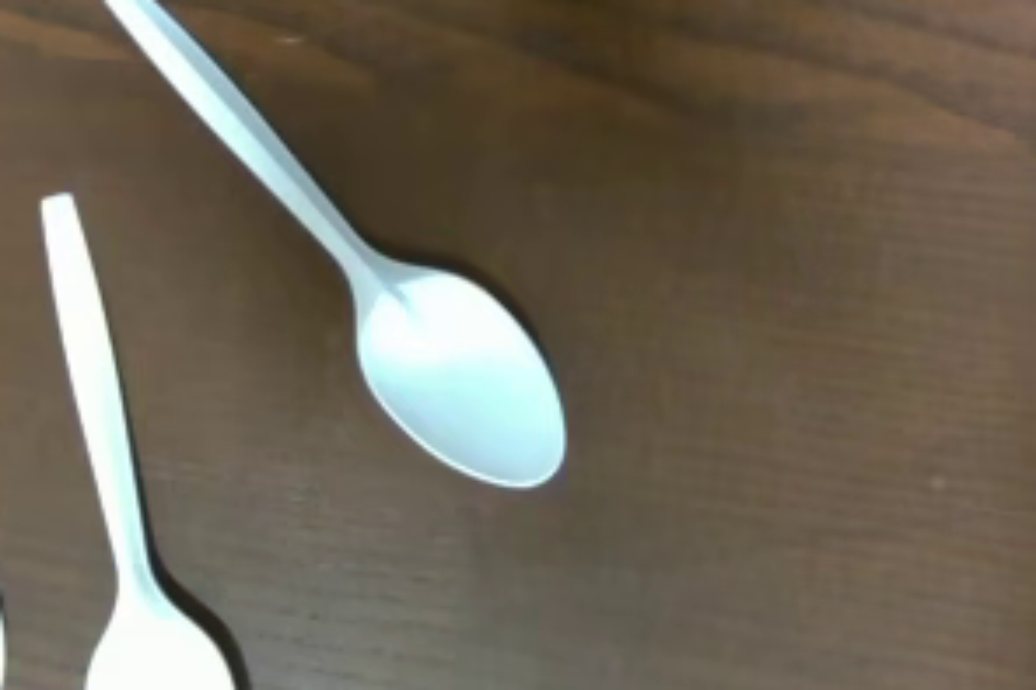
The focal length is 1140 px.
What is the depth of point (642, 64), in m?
0.281
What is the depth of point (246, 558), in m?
0.283
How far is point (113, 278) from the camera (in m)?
0.286
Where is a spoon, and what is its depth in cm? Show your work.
Position in the image: (456, 373)
Edges: (159, 73), (555, 469)
Span in the image = sqrt((555 - 159)^2 + (469 - 73)^2) = 560 px
True span: about 14.0 cm
Depth = focal length * true span / span in the image = 1140 * 14.0 / 560 = 28.5 cm
